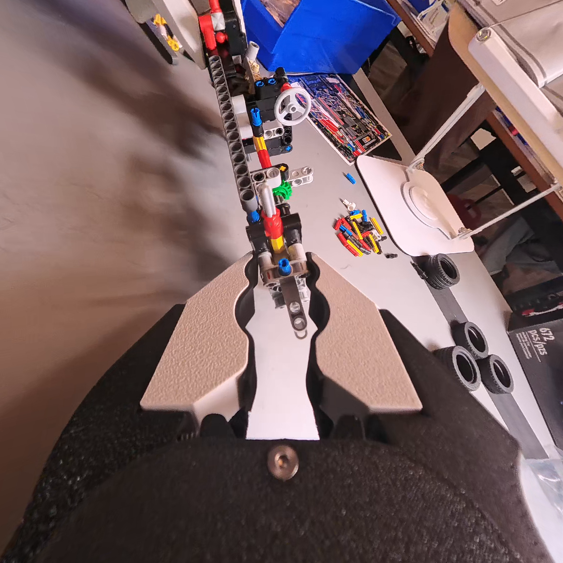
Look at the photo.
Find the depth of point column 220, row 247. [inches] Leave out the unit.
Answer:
8
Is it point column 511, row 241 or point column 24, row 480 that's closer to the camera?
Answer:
point column 24, row 480
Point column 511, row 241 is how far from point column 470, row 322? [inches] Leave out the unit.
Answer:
70
